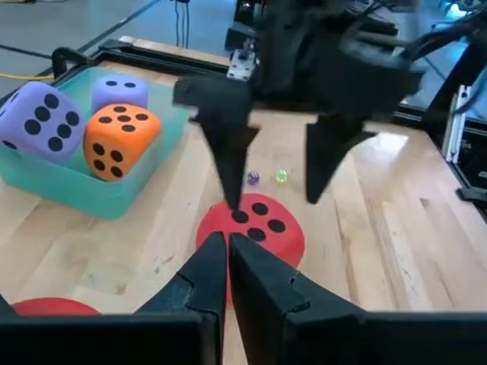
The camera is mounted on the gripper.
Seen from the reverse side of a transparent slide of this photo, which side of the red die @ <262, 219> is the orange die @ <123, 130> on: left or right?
right
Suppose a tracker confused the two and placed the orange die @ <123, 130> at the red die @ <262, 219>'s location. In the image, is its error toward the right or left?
right
